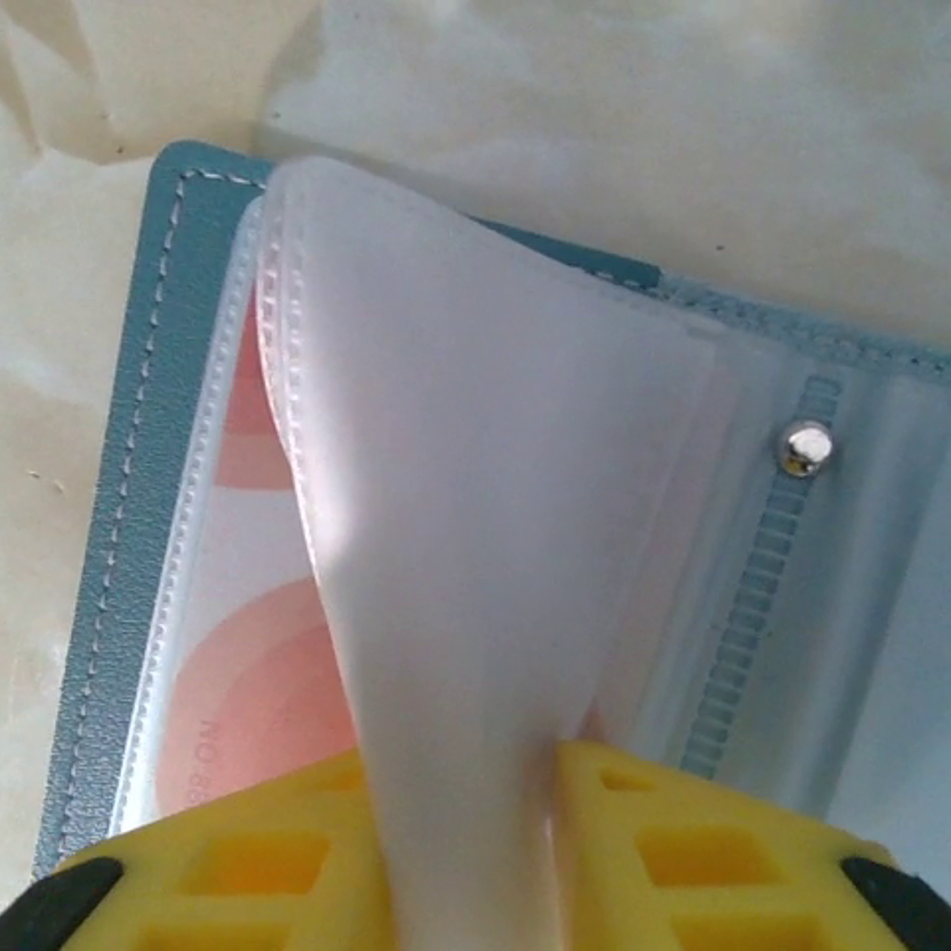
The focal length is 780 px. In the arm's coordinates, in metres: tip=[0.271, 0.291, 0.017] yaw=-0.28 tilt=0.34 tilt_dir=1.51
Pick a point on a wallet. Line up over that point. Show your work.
Wallet: at (872, 648)
Spot straight below the gripper: (485, 778)
Gap right in the picture: about 0.045 m
Gap up in the picture: about 0.016 m
Picture right, in the arm's axes = (cos(yaw), sin(yaw)) = (cos(-0.28), sin(-0.28)) = (0.961, -0.276)
Picture up, in the arm's axes = (-sin(yaw), cos(yaw)) = (0.276, 0.961)
Move = gap right * picture right + gap up * picture up = 0.045 * (0.961, -0.276) + 0.016 * (0.276, 0.961) = (0.048, 0.003) m
Goal = tip + move = (0.271, 0.291) + (0.048, 0.003) = (0.319, 0.294) m
Distance to move = sqrt(0.048^2 + 0.003^2) = 0.048 m
Lined up to begin with (within 0.02 m)? 0.048 >= 0.02, so no
